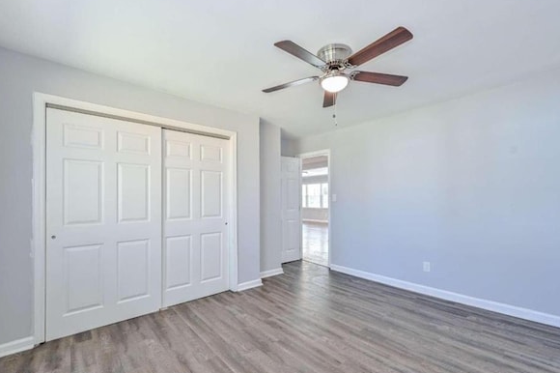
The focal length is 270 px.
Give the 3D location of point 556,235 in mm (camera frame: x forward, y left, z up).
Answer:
(2535, -2688, -475)

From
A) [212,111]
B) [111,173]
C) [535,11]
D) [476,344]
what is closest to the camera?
[535,11]

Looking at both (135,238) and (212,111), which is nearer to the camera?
(135,238)

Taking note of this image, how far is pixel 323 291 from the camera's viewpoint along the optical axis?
3.57 metres

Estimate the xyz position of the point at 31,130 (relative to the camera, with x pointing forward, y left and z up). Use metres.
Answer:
(2.27, 2.10, 0.47)

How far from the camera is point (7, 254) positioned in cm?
214

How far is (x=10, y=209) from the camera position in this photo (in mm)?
2163

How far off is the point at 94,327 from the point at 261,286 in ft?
6.35

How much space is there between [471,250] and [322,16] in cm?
301

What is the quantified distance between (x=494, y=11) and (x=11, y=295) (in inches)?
162

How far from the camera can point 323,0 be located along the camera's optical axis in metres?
1.65

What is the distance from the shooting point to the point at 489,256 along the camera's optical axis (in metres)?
2.94

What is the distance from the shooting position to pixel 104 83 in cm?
264

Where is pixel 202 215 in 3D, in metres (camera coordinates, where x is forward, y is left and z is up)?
(3.41, 0.99, -0.37)

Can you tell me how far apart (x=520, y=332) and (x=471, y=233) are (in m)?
1.05

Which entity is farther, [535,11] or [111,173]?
[111,173]

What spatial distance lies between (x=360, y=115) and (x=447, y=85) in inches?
47.0

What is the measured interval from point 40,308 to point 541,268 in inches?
184

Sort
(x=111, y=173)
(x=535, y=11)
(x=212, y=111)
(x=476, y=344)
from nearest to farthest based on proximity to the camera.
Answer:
(x=535, y=11)
(x=476, y=344)
(x=111, y=173)
(x=212, y=111)

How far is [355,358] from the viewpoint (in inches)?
80.3

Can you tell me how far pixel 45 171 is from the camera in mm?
2349

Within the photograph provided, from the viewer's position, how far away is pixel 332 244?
465cm

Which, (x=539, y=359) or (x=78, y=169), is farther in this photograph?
(x=78, y=169)
